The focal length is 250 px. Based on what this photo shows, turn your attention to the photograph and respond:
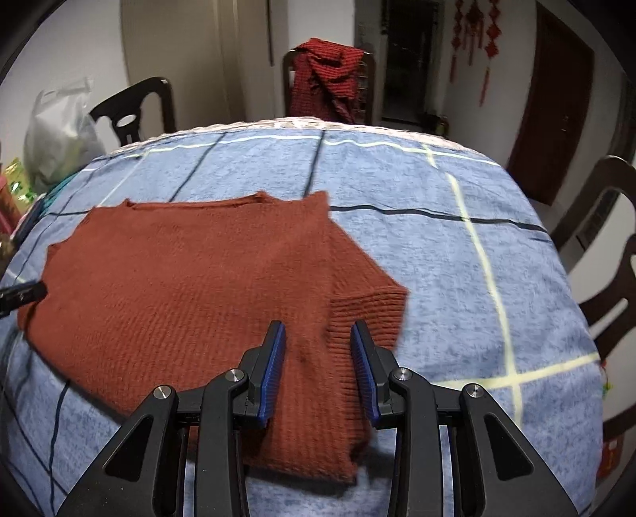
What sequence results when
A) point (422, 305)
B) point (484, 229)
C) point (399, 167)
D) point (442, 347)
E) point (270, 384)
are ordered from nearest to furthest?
point (270, 384)
point (442, 347)
point (422, 305)
point (484, 229)
point (399, 167)

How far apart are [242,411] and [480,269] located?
0.630 ft

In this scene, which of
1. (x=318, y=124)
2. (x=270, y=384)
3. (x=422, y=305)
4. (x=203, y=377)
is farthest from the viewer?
(x=318, y=124)

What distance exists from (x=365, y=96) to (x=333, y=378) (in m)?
1.09

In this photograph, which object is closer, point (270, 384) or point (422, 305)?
point (270, 384)

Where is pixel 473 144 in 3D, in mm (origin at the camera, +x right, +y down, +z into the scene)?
(1590, -1237, 1871)

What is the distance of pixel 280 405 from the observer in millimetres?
93

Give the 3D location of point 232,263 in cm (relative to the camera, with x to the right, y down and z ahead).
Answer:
(-5.8, -0.3, 16.3)

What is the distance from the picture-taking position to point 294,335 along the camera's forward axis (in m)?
0.12

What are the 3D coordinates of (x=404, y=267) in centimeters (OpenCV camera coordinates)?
(6.5, 0.0, 17.1)

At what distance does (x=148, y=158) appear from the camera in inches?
12.84

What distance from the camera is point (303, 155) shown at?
0.28 meters

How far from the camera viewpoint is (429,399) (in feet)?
0.20

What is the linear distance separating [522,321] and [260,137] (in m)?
0.38

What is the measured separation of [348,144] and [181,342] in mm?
307

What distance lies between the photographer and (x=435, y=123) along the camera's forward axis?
237.0 centimetres

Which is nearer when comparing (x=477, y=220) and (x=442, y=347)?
(x=442, y=347)

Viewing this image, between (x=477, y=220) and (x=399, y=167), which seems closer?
(x=477, y=220)

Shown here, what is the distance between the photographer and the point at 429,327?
0.454 feet

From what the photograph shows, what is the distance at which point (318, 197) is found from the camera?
200 millimetres

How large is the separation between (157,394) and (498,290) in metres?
0.22

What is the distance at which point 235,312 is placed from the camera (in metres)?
0.13

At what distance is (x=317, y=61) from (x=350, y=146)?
774 millimetres
